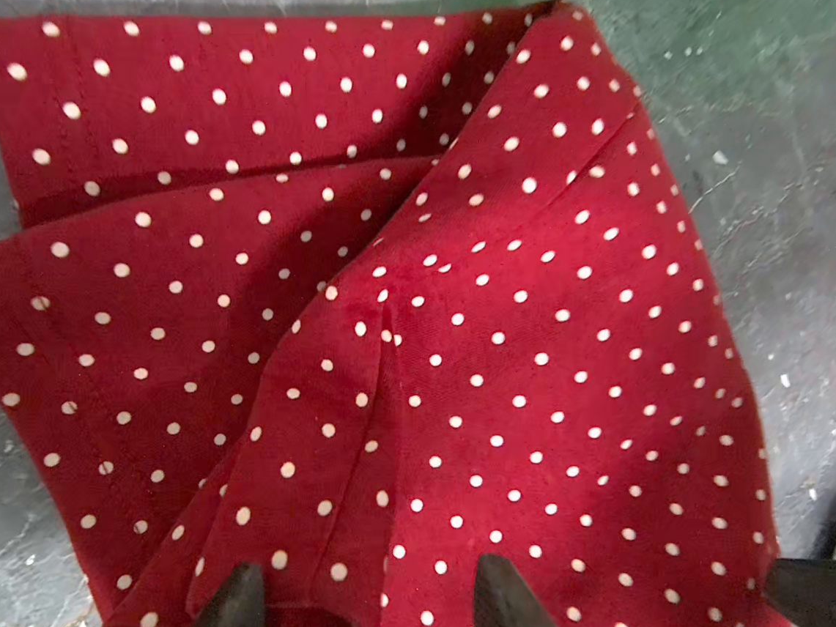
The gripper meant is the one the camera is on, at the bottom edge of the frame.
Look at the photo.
Shift the hand to face the red cloth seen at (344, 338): how much over and up or down? Tell me briefly.
=> Just 0.6 cm to the left and 3.1 cm up.
Say the depth of the red cloth. Tell me briefly.
=> Roughly 11.7 cm from the viewpoint.
